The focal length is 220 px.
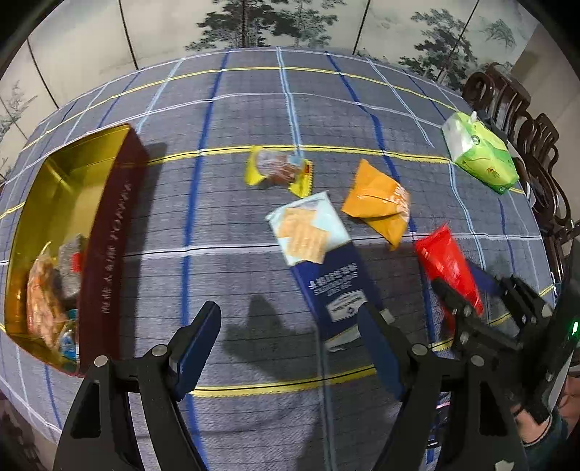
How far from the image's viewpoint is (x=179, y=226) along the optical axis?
0.578 ft

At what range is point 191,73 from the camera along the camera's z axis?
0.28 m

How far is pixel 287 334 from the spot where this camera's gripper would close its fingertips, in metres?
0.04

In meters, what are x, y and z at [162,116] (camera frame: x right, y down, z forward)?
(-0.171, -0.175, 0.229)

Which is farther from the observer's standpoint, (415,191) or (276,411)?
(415,191)

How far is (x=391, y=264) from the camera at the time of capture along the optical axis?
18.2cm

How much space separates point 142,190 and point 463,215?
36.6 centimetres

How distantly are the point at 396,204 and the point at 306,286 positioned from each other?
99 mm

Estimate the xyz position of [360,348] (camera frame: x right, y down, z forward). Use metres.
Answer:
(0.055, 0.079, 0.155)

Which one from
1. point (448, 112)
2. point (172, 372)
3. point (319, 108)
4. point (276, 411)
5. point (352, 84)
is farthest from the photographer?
point (448, 112)

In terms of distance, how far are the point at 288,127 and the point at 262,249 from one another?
149mm

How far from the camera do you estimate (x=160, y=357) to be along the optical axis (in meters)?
0.07

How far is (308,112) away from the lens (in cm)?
24.3

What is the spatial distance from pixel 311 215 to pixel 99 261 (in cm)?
17.3

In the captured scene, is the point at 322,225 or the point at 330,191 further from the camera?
the point at 330,191

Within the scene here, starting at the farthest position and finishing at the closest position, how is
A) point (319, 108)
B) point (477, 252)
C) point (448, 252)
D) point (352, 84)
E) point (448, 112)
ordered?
point (448, 112)
point (352, 84)
point (319, 108)
point (477, 252)
point (448, 252)

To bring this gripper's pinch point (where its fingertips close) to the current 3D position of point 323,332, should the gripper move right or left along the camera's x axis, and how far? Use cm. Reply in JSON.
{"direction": "right", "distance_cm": 2.4}

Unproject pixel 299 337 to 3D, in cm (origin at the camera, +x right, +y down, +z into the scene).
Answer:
(0.8, 6.7, 15.5)

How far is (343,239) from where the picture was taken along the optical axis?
0.17m

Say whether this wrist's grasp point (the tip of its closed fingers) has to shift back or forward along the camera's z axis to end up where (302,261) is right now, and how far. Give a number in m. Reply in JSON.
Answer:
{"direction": "forward", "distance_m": 0.030}

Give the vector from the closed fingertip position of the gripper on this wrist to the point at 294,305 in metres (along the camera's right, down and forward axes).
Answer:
(0.004, 0.009, 0.033)

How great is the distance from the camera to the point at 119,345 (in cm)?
13.4

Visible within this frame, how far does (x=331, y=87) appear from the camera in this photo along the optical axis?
0.919ft

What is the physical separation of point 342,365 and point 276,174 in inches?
6.41

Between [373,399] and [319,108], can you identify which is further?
[319,108]

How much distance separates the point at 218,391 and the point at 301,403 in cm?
6.2

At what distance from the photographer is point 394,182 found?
0.17 metres
